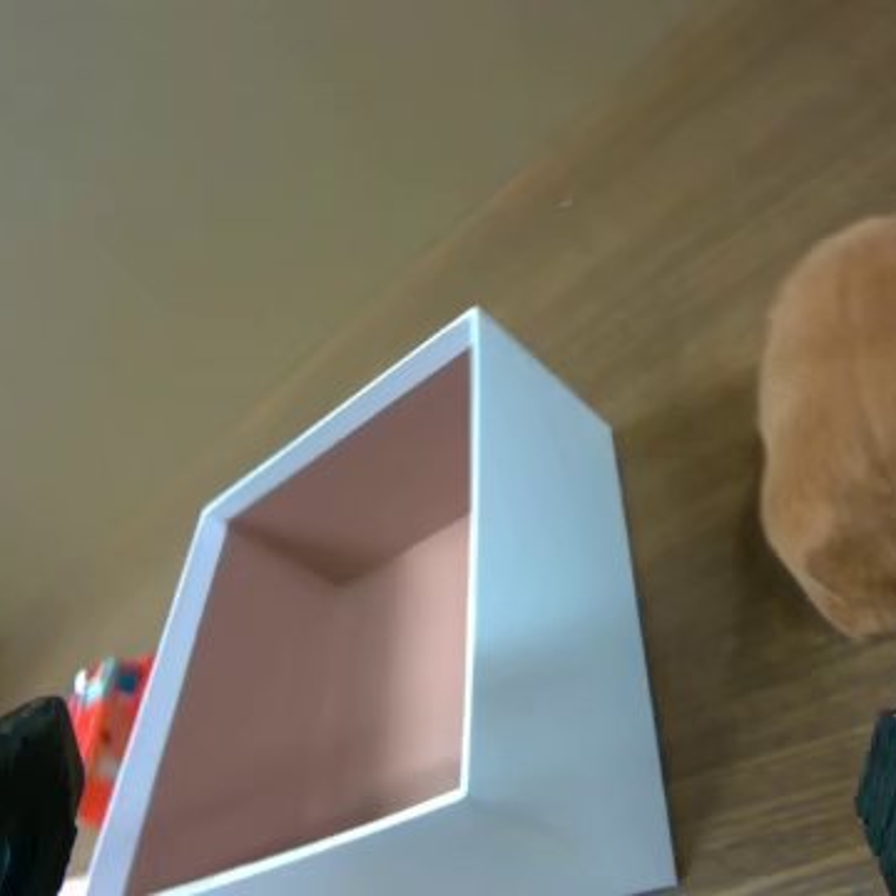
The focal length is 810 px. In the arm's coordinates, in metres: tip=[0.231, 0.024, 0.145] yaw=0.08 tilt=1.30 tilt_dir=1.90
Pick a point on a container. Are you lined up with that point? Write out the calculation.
Container: at (349, 660)
Where the gripper would land if it went straight down: below the image
Gap right in the image ~ -0.232 m
Gap up in the image ~ 0.164 m
Image right, in the arm's axes = (cos(yaw), sin(yaw)) = (cos(0.08), sin(0.08)) = (0.997, 0.080)
Image up, in the arm's axes = (-sin(yaw), cos(yaw)) = (-0.080, 0.997)
Move = gap right * image right + gap up * image up = -0.232 * (0.997, 0.080) + 0.164 * (-0.080, 0.997) = (-0.244, 0.145) m
New position = tip + move = (0.231, 0.024) + (-0.244, 0.145) = (-0.013, 0.169) m
Length of the move = sqrt((-0.244)**2 + 0.145**2) = 0.284 m
Lined up (within 0.02 m)? 0.284 >= 0.02, so no
